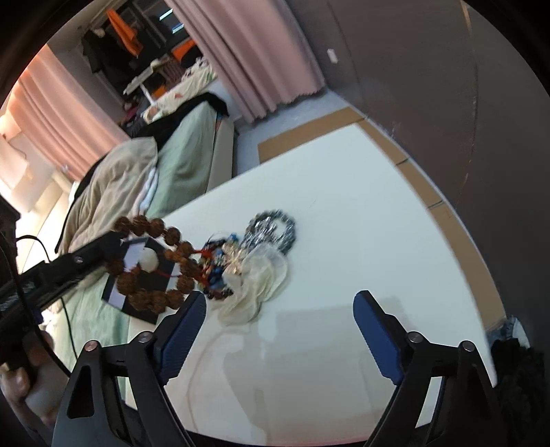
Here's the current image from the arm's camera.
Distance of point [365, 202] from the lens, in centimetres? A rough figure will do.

20 cm

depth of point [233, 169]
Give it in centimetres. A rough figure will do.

121 cm

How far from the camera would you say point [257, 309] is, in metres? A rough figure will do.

0.19 m

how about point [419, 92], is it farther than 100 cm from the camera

no

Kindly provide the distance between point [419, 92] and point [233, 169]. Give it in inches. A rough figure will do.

41 in

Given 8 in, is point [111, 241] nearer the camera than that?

yes

